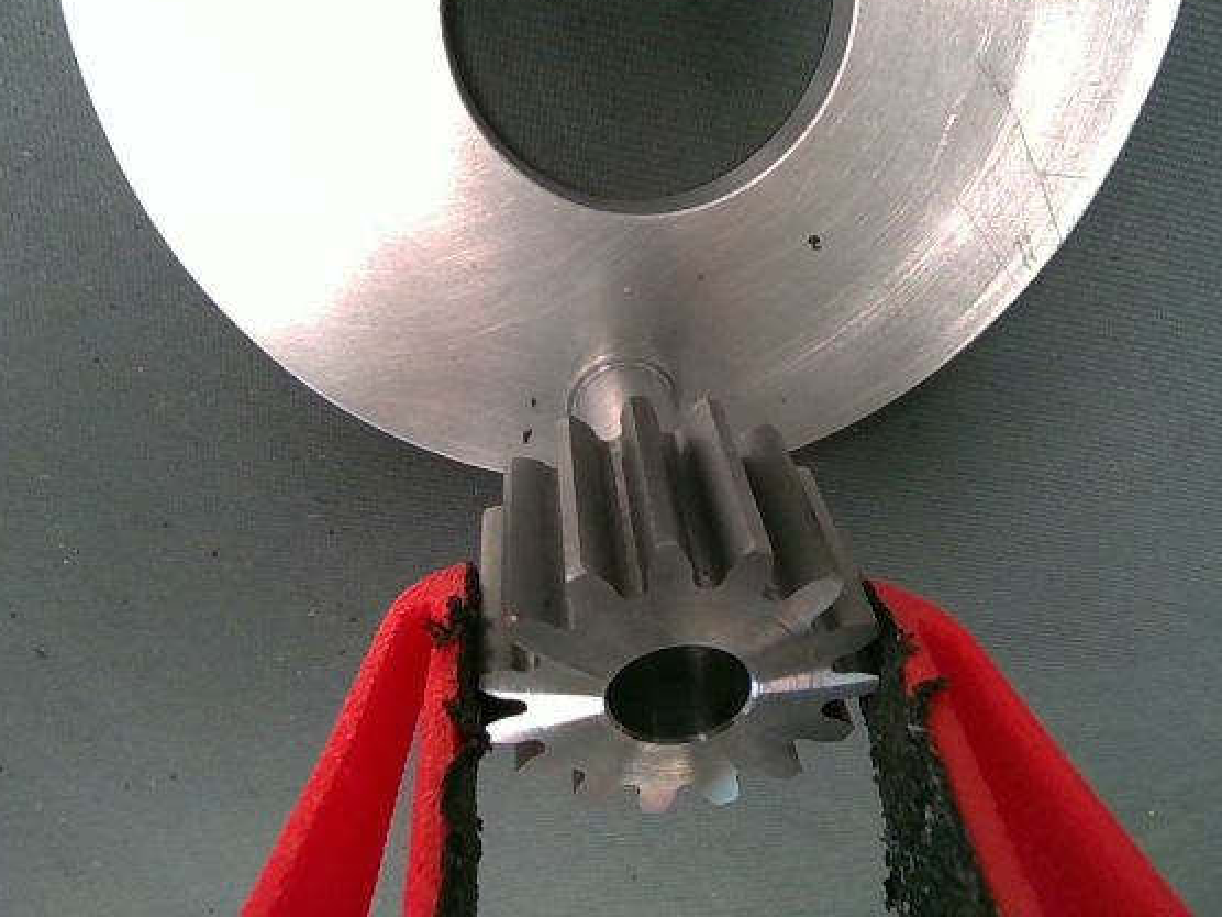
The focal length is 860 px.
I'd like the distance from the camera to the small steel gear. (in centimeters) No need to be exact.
About 8 centimetres from the camera.
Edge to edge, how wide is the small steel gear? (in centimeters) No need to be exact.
Maybe 4 centimetres.
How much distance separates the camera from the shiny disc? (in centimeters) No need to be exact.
The depth is 11 centimetres.
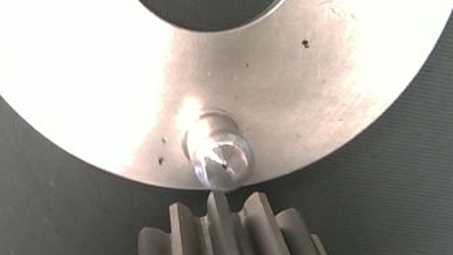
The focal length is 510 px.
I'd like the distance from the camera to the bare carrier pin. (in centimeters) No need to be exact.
About 12 centimetres from the camera.
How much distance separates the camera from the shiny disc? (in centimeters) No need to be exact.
The depth is 13 centimetres.
